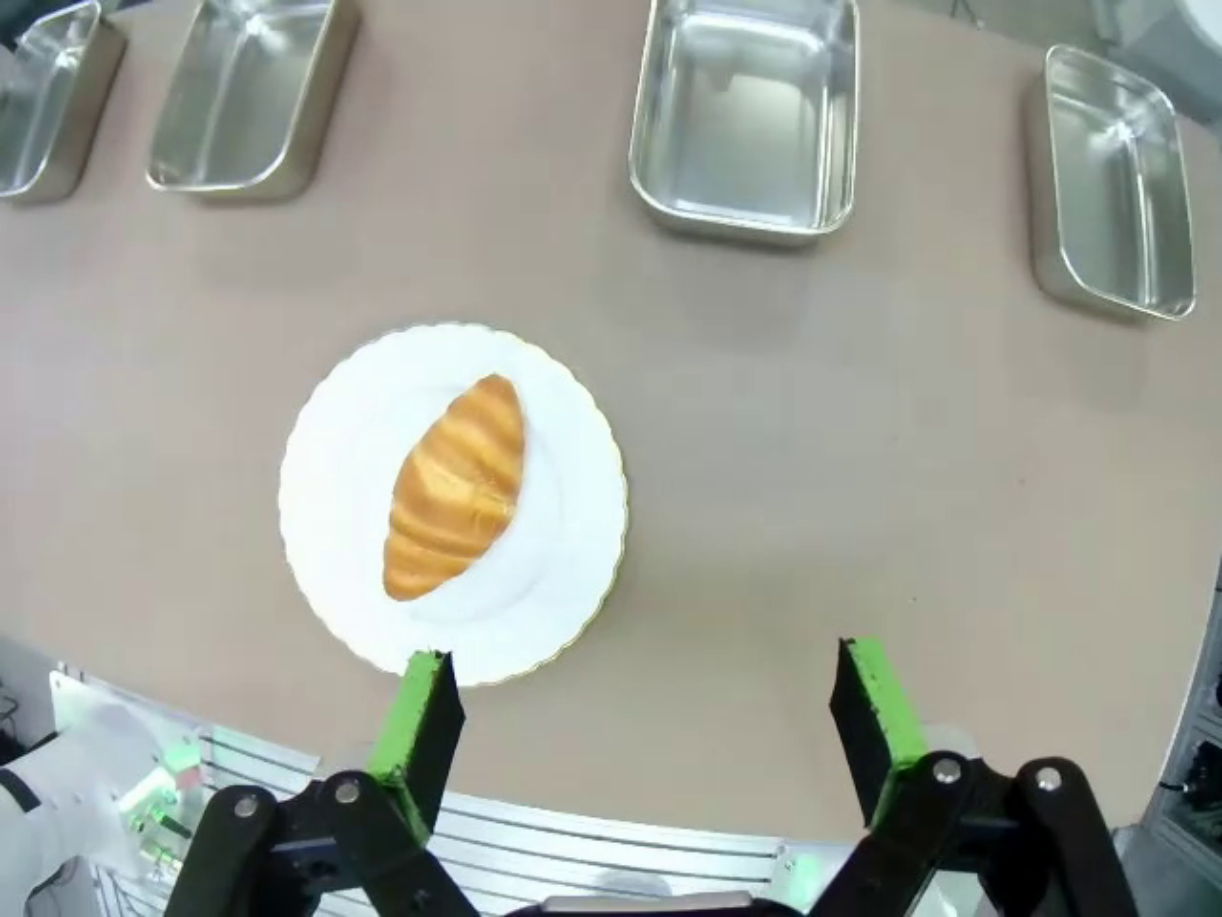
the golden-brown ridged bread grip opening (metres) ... 0.068
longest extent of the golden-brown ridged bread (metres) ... 0.115
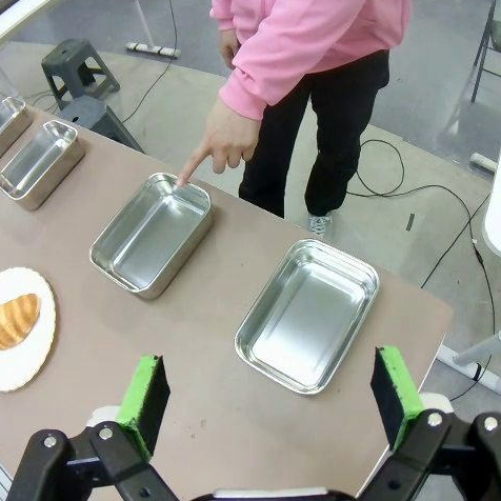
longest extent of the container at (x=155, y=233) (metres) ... 0.190
